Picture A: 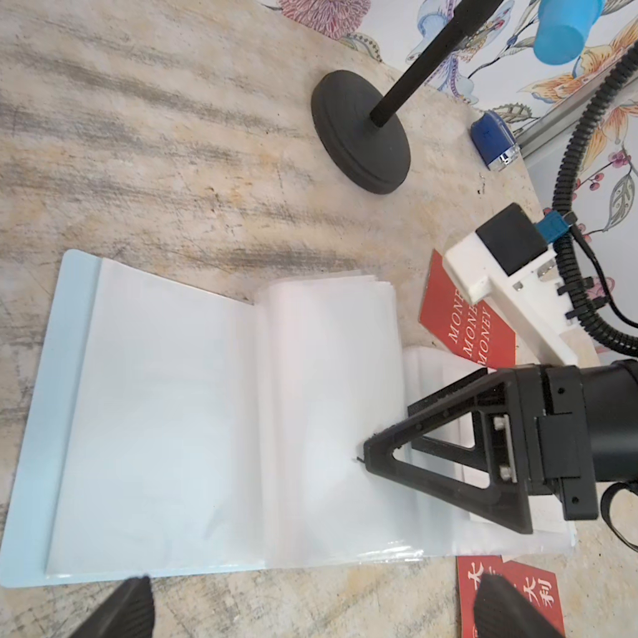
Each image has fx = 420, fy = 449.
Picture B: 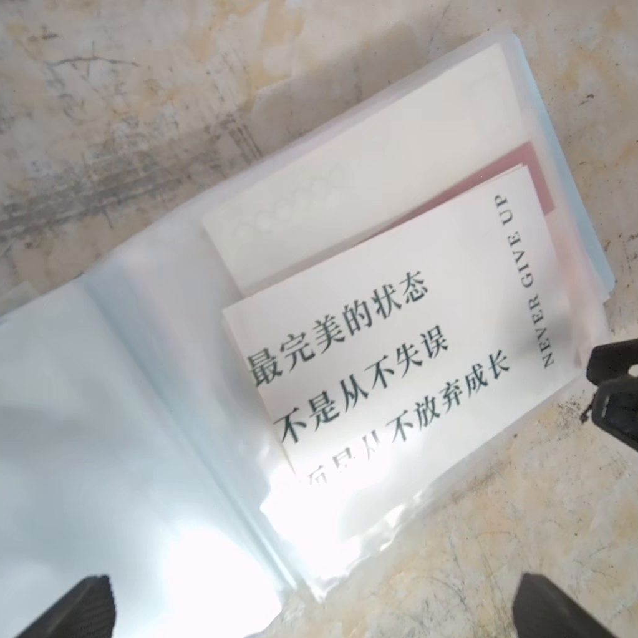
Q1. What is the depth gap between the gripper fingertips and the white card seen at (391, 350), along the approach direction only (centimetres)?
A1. Approximately 8.2 cm

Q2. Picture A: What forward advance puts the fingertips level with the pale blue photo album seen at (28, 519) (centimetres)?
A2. Approximately 6.5 cm

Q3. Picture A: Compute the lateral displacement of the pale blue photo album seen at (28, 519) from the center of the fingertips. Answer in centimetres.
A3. 11.9 cm left

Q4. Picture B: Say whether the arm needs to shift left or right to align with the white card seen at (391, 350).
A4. Right

